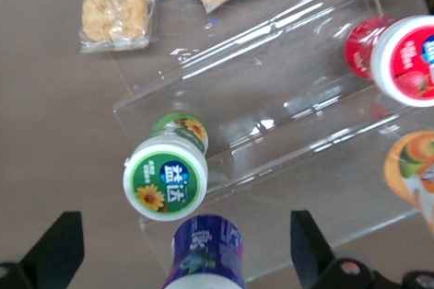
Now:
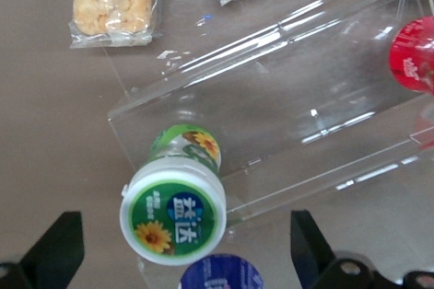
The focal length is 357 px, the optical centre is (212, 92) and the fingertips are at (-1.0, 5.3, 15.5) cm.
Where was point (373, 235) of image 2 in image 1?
[332, 196]
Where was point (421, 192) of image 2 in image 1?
[369, 160]
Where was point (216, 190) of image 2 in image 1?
[198, 159]
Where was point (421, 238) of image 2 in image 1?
[370, 198]
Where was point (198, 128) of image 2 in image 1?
[188, 116]
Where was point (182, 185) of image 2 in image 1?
[171, 155]
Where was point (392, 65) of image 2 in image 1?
[347, 58]
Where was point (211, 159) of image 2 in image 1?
[197, 139]
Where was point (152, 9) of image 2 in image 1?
[148, 18]
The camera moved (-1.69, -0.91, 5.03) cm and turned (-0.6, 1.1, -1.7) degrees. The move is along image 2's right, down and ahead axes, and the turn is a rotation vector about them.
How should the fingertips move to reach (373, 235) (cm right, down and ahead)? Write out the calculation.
In image 1: (332, 196)
Lens distortion: small
With the camera's turn undone = (332, 196) rotated by (0.6, -1.1, 1.7) degrees = (321, 195)
Parallax in x = 321 − 373 = -52 px
Pixels from centre = 321 − 212 = 109 px
Depth = (focal length × move right − pixels from centre × move ahead) / parallax = (357 × (-1.69) − 109 × 5.03) / (-52) = (-603.33 − 548.27) / (-52) = -1151.6 / (-52) = 22.1 cm
Right of the camera ≈ 10.1 cm
Down from the camera ≈ 9.0 cm
Offset = (right, down, depth) − fingertips = (10.1, 9.0, 22.1) − (-1.0, 5.3, 15.5) = (11.1, 3.7, 6.6) cm
Between the fingers? no
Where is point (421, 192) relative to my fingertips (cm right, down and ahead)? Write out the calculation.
In image 1: (369, 160)
Lens distortion: small
With the camera's turn undone = (369, 160) rotated by (0.6, -1.1, 1.7) degrees = (359, 160)
Parallax in x = 359 − 421 = -62 px
Pixels from centre = 359 − 212 = 147 px
Depth = (focal length × move right − pixels from centre × move ahead) / parallax = (357 × (-1.69) − 147 × 5.03) / (-62) = (-603.33 − 739.41) / (-62) = -1342.74 / (-62) = 21.7 cm
Right of the camera ≈ 12.9 cm
Down from the camera ≈ 6.2 cm
Offset = (right, down, depth) − fingertips = (12.9, 6.2, 21.7) − (-1.0, 5.3, 15.5) = (13.9, 0.9, 6.2) cm
Between the fingers? no
